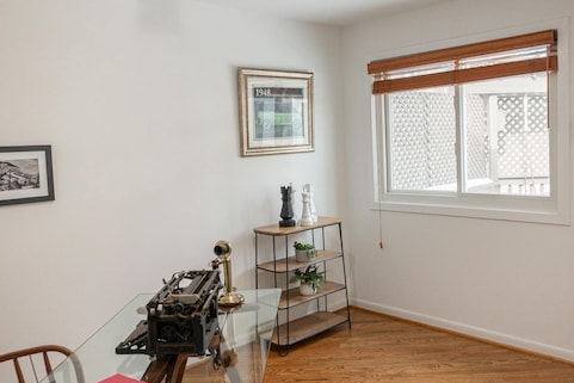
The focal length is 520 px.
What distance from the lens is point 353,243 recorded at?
4406 millimetres

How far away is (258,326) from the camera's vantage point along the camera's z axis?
209 centimetres

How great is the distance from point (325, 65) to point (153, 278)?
2.13 metres

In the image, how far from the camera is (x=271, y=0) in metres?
3.36

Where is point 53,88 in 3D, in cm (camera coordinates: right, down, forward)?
(-124, -55, 282)

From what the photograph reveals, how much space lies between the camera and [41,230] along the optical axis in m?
2.81

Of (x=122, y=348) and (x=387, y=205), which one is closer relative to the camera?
(x=122, y=348)

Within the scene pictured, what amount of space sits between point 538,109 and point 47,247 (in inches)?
119

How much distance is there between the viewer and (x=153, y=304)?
1.68 m

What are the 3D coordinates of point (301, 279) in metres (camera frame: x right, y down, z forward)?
(0.11, 0.63, 3.74)

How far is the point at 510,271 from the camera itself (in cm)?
339

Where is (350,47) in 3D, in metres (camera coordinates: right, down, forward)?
(0.52, -1.19, 4.23)

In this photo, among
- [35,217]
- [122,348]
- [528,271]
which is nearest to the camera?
[122,348]

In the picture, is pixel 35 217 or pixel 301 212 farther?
pixel 301 212

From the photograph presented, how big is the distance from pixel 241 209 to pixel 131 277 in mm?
887

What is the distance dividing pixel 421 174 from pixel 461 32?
110cm

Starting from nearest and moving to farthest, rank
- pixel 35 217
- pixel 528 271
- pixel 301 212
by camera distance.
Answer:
pixel 35 217
pixel 528 271
pixel 301 212

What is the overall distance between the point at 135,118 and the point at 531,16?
251 centimetres

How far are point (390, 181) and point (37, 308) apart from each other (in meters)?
2.65

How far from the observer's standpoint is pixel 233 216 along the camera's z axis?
3.64 metres

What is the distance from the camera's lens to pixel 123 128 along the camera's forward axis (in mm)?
3097

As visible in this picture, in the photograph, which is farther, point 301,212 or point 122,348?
point 301,212

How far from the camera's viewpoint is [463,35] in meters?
3.47
